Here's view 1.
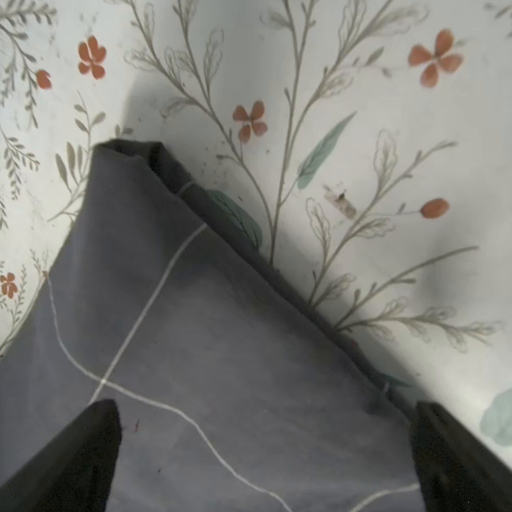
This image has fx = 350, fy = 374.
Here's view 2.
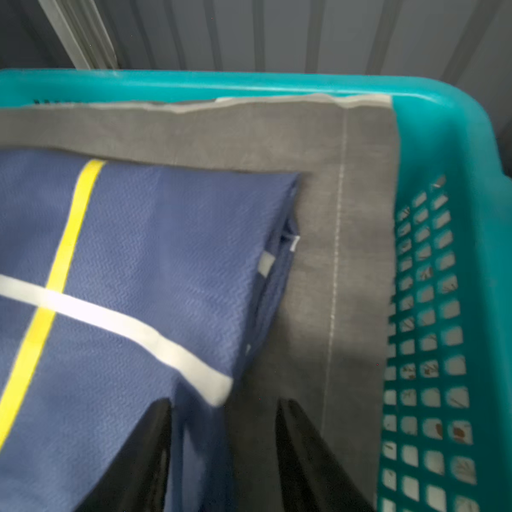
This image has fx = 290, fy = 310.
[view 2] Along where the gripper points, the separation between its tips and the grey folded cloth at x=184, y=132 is 9.3 cm.
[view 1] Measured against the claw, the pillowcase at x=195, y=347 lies left.
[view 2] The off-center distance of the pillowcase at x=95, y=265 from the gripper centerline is 5.6 cm left.
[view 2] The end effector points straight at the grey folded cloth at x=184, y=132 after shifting 2.5 cm left and 7.4 cm up.
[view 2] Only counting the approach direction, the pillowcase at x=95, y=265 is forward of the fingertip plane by 4.0 cm.
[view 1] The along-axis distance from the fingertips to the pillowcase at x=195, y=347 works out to 3.5 cm.
